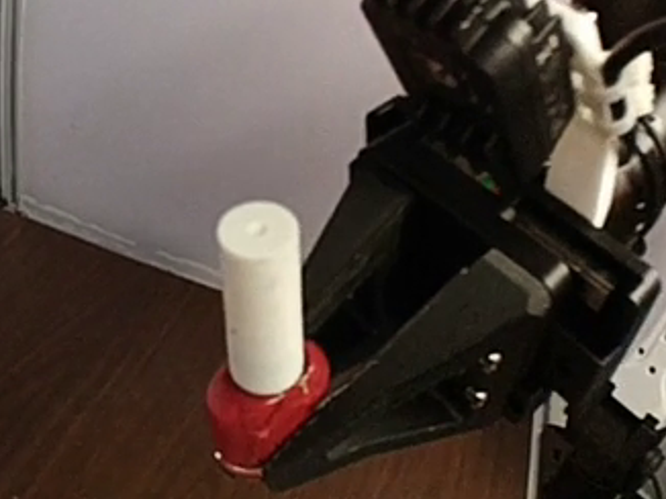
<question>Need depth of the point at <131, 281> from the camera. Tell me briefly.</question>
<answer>The point at <131, 281> sits about 76.5 cm away.</answer>
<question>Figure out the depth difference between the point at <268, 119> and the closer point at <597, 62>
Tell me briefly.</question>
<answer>Around 59.1 cm deeper.</answer>
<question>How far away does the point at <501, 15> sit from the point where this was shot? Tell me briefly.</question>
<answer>Looks like 11.2 cm.</answer>
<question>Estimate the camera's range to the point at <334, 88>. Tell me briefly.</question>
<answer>I'd estimate 68.8 cm.</answer>
